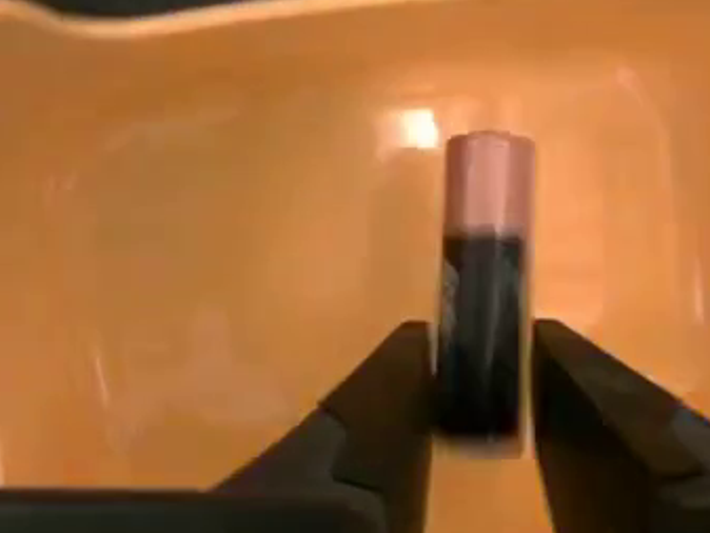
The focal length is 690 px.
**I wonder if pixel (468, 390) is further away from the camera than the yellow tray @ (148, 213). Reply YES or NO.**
NO

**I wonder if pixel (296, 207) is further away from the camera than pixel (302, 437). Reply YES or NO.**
YES

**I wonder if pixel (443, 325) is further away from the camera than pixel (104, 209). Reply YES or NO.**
NO

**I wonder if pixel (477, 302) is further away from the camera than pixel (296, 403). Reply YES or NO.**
NO

